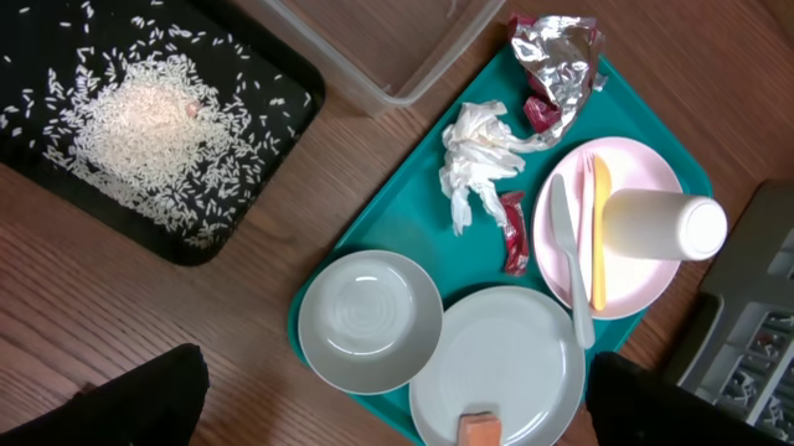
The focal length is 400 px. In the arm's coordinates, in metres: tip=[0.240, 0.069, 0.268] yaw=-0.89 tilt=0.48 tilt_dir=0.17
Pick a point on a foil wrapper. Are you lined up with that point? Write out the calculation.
Foil wrapper: at (560, 56)
Where the gripper would land: (320, 249)
Error right in the image ≈ 0.215 m
Error up in the image ≈ 0.180 m
Image right, in the arm's axes = (cos(yaw), sin(yaw)) = (cos(-0.89), sin(-0.89)) = (0.629, -0.777)
Image up, in the arm's axes = (-sin(yaw), cos(yaw)) = (0.777, 0.629)
Move = error right · image right + error up · image up = 0.215 · (0.629, -0.777) + 0.180 · (0.777, 0.629) = (0.275, -0.054) m
New position = tip + move = (0.240, 0.069) + (0.275, -0.054) = (0.515, 0.015) m
Distance to move = √(0.275² + (-0.054)²) = 0.280 m
Lined up (within 0.02 m)? 0.280 ≥ 0.02, so no
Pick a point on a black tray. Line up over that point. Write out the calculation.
Black tray: at (279, 92)
Where the gripper would land: (320, 249)
Error right in the image ≈ -0.035 m
Error up in the image ≈ 0.138 m
Image right, in the arm's axes = (cos(yaw), sin(yaw)) = (cos(-0.89), sin(-0.89)) = (0.629, -0.777)
Image up, in the arm's axes = (-sin(yaw), cos(yaw)) = (0.777, 0.629)
Move = error right · image right + error up · image up = -0.035 · (0.629, -0.777) + 0.138 · (0.777, 0.629) = (0.085, 0.114) m
New position = tip + move = (0.240, 0.069) + (0.085, 0.114) = (0.325, 0.183) m
Distance to move = √(0.085² + 0.114²) = 0.142 m
Already lined up (within 0.02 m)? 0.142 ≥ 0.02, so no
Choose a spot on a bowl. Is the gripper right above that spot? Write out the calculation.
Bowl: at (370, 323)
Where the gripper would land: (320, 249)
Error right in the image ≈ 0.046 m
Error up in the image ≈ -0.070 m
Image right, in the arm's axes = (cos(yaw), sin(yaw)) = (cos(-0.89), sin(-0.89)) = (0.629, -0.777)
Image up, in the arm's axes = (-sin(yaw), cos(yaw)) = (0.777, 0.629)
Move = error right · image right + error up · image up = 0.046 · (0.629, -0.777) + (-0.070) · (0.777, 0.629) = (-0.025, -0.080) m
New position = tip + move = (0.240, 0.069) + (-0.025, -0.080) = (0.215, -0.011) m
Distance to move = √((-0.025)² + (-0.080)²) = 0.084 m
Lined up (within 0.02 m)? 0.084 ≥ 0.02, so no
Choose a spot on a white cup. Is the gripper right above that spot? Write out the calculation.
White cup: at (651, 226)
Where the gripper would land: (320, 249)
Error right in the image ≈ 0.296 m
Error up in the image ≈ 0.024 m
Image right, in the arm's axes = (cos(yaw), sin(yaw)) = (cos(-0.89), sin(-0.89)) = (0.629, -0.777)
Image up, in the arm's axes = (-sin(yaw), cos(yaw)) = (0.777, 0.629)
Move = error right · image right + error up · image up = 0.296 · (0.629, -0.777) + 0.024 · (0.777, 0.629) = (0.205, -0.215) m
New position = tip + move = (0.240, 0.069) + (0.205, -0.215) = (0.445, -0.146) m
Distance to move = √(0.205² + (-0.215)²) = 0.297 m
Lined up (within 0.02 m)? 0.297 ≥ 0.02, so no
